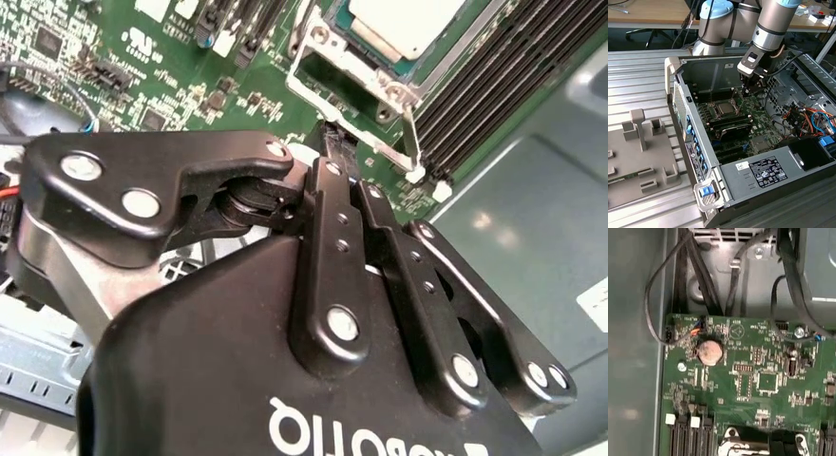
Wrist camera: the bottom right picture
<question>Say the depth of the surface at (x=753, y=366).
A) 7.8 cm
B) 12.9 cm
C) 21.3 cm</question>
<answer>C)</answer>
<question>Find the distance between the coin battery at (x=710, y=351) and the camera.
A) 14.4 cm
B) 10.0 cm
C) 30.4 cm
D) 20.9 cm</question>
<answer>D)</answer>
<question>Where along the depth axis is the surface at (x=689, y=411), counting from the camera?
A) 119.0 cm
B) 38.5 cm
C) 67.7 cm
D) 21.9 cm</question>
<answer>D)</answer>
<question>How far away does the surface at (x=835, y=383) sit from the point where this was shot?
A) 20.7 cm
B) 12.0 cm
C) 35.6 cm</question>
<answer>A)</answer>
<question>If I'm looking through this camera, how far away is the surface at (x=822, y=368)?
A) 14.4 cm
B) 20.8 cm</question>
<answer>B)</answer>
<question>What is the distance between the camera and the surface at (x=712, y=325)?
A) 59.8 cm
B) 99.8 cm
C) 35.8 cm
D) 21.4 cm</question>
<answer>D)</answer>
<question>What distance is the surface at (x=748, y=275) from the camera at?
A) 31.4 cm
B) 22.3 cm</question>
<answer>B)</answer>
